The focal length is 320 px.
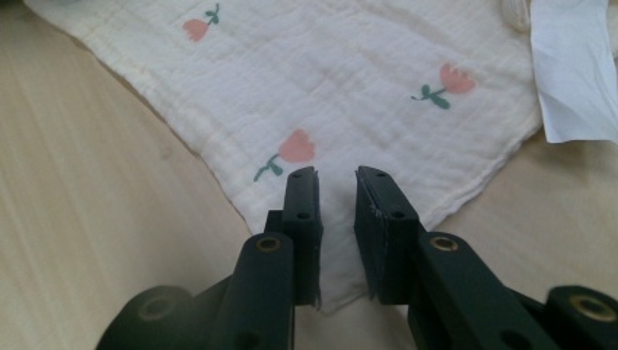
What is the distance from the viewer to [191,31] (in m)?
0.174

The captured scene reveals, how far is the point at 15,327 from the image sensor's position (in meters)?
0.109

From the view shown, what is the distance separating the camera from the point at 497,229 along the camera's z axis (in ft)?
0.343

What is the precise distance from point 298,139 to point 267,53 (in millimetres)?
59

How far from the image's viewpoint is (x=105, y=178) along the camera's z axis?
136 millimetres

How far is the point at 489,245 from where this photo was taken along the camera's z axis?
0.336ft

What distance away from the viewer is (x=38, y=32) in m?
0.200

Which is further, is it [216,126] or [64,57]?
[64,57]

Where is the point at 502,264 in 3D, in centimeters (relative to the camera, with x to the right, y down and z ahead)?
(6.1, 2.8, 9.9)

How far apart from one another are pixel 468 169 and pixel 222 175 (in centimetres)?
9.5

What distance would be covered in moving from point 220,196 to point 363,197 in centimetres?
6.2

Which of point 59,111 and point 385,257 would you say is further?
point 59,111

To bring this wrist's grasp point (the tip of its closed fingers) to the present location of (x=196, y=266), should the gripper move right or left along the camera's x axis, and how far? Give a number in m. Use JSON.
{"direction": "left", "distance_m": 0.048}

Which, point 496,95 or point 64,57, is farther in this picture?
point 64,57

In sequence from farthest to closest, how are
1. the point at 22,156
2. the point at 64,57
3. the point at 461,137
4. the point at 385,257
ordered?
1. the point at 64,57
2. the point at 22,156
3. the point at 461,137
4. the point at 385,257

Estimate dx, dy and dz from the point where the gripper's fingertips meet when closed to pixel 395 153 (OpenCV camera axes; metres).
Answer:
(0.024, -0.014, 0.008)

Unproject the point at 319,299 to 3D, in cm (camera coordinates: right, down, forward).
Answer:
(0.4, 3.9, 9.9)

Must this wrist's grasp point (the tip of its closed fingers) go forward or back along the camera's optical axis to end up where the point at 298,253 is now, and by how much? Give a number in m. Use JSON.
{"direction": "back", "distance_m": 0.039}

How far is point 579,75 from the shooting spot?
0.424 ft

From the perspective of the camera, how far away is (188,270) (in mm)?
111

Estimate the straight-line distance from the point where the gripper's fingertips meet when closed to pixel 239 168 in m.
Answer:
0.041

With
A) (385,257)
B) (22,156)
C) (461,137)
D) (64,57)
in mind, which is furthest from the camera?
(64,57)

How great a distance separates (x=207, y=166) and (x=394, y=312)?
0.292 ft

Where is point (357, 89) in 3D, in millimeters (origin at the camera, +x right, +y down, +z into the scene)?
(22, -37, 138)

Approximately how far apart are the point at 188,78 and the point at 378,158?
10.6cm

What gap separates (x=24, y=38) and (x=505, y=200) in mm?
281

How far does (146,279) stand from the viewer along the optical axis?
11.1cm
